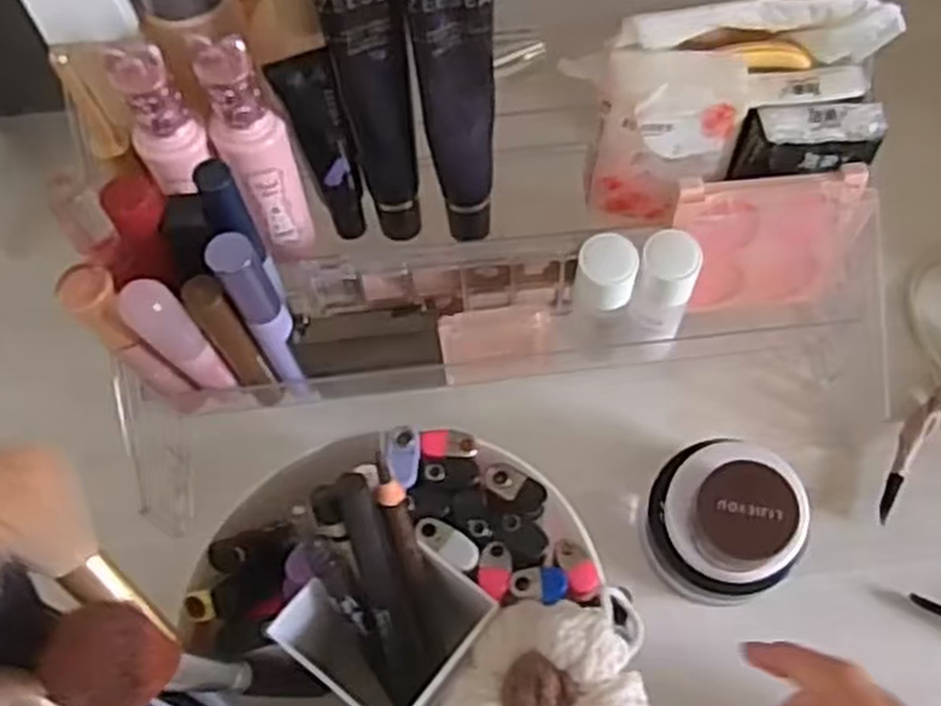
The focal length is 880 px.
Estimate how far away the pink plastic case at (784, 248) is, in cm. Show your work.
Edges: (671, 222), (873, 198)
Physical span ≈ 8.6 cm
Span in pixels = √((873 - 671)² + (222 - 198)²) = 203 px
Depth = focal length × physical span / span in pixels = 880 × 8.6 / 203 = 37.3 cm
